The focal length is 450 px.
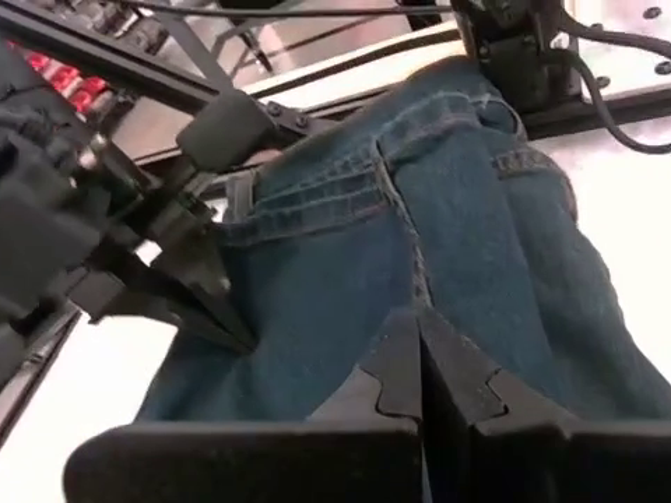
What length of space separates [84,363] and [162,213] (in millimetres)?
193

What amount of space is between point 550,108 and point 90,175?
9.58 inches

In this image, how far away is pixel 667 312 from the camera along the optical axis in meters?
0.178

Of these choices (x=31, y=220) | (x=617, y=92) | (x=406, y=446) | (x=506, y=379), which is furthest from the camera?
(x=617, y=92)

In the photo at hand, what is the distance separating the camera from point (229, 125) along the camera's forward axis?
216 mm

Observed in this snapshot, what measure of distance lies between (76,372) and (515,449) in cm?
37.6

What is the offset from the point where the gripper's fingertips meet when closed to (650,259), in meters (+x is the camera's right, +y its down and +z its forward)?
(0.125, -0.015, 0.087)

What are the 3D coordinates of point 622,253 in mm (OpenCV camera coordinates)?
(135, 1, 203)

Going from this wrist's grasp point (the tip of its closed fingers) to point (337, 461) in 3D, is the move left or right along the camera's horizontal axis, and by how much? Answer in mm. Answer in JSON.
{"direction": "left", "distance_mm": 18}

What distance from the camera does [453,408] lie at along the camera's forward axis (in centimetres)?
6.7

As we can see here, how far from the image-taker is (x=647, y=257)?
0.643 ft

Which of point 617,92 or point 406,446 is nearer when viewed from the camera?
point 406,446

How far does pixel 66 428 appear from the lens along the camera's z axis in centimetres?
31.5

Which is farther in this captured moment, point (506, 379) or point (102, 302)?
point (102, 302)

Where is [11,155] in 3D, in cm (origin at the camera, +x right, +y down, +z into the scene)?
(-12.2, -3.6, 18.0)

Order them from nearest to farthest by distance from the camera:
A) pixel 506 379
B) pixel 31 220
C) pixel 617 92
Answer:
pixel 506 379 → pixel 31 220 → pixel 617 92

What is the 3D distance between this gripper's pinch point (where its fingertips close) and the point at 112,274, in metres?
0.166

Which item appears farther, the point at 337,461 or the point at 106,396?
the point at 106,396

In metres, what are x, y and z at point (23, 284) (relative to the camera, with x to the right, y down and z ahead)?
(-0.112, 0.012, 0.171)

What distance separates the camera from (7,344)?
21.8 cm

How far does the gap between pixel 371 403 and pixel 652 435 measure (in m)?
0.036

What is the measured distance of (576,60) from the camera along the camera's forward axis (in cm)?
23.2

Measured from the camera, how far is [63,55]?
0.302 m

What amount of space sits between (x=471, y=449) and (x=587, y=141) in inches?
9.88

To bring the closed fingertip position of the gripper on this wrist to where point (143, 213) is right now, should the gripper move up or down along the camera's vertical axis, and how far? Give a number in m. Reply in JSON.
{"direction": "up", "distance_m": 0.037}

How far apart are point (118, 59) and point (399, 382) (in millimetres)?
317

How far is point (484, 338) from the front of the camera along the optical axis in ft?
0.556
